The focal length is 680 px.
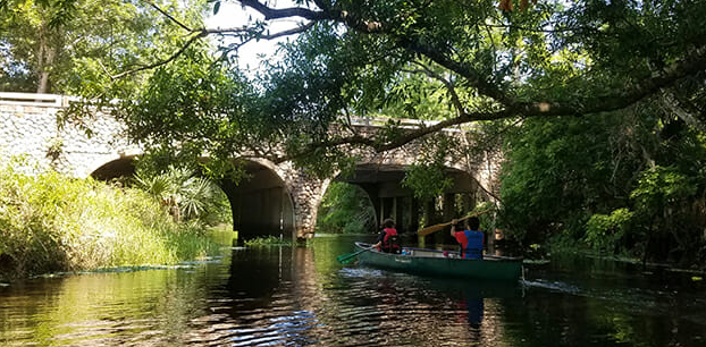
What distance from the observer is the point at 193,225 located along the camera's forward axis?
20.7 metres

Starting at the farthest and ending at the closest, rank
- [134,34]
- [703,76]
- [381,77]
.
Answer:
[134,34]
[703,76]
[381,77]

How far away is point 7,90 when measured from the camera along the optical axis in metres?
29.7

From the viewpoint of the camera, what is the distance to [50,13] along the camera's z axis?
24.6 meters

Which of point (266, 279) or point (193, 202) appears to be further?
point (193, 202)

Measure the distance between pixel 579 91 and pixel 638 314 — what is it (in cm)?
330

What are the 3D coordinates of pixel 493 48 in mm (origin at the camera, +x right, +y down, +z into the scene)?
(1753, -1568, 8491)

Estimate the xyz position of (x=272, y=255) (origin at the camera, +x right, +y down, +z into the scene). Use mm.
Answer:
(-2166, 2227, 18499)

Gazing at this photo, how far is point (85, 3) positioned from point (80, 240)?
54.2 feet

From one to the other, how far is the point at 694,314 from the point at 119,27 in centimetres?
2463

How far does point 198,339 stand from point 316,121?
3321 mm

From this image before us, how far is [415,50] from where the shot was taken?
7.84 meters

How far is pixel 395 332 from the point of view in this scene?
7.31 m

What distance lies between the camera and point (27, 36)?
2719 cm

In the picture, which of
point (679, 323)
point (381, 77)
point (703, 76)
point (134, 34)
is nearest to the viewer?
point (679, 323)

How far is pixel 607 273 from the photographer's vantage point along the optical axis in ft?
43.7

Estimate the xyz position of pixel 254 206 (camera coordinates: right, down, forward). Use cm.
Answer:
(-421, 144, 2933)

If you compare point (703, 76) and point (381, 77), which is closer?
point (381, 77)

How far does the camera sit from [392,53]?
8.44m

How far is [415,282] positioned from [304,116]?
464cm

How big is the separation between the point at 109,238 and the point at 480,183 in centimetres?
1486

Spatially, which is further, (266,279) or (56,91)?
(56,91)

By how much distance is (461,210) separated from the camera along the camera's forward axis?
2727 centimetres
